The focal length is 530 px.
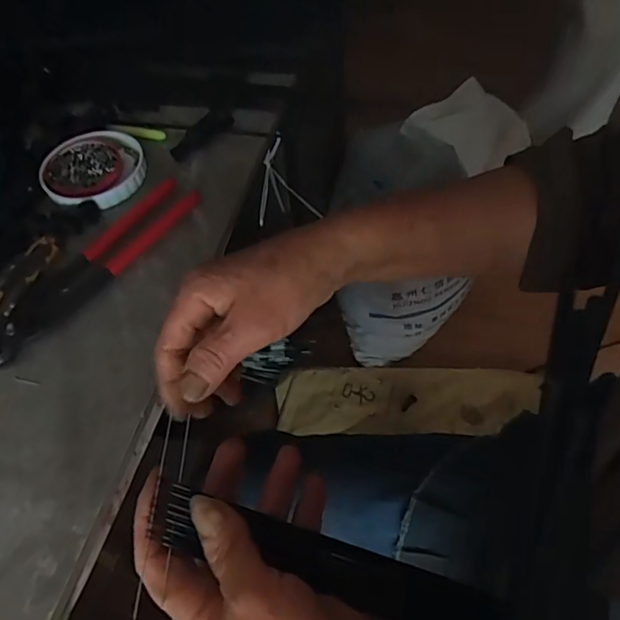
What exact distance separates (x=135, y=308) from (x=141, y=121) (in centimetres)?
23.8

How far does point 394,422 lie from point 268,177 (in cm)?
61.3

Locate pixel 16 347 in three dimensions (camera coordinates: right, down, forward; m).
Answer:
(-0.211, 0.027, 0.378)

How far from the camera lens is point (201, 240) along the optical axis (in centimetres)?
42.5

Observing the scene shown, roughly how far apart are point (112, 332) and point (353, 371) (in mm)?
875

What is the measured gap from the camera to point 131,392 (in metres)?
0.348

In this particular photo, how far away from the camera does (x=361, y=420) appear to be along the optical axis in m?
1.161

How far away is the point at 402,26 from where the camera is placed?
87.4 cm

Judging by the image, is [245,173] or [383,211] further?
[245,173]

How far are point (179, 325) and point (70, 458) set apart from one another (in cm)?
11.6

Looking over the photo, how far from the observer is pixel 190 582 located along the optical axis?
9.75 inches

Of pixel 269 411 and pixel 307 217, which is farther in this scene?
pixel 269 411

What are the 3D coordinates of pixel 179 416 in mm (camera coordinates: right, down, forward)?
(-75, 62, 305)

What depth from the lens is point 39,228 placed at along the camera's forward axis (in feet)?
1.426

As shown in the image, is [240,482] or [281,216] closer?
[240,482]

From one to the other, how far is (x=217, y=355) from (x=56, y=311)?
0.179 meters

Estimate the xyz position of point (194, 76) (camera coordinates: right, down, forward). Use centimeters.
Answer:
(-12.6, -25.3, 57.2)

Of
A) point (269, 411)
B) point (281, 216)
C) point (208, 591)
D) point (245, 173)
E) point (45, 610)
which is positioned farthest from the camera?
point (269, 411)

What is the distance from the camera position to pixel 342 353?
1.235 m

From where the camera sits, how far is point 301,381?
119.0 cm

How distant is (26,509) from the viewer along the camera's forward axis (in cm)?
31.1

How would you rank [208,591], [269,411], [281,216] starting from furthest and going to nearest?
[269,411] > [281,216] > [208,591]

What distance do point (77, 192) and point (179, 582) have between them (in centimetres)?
34.1
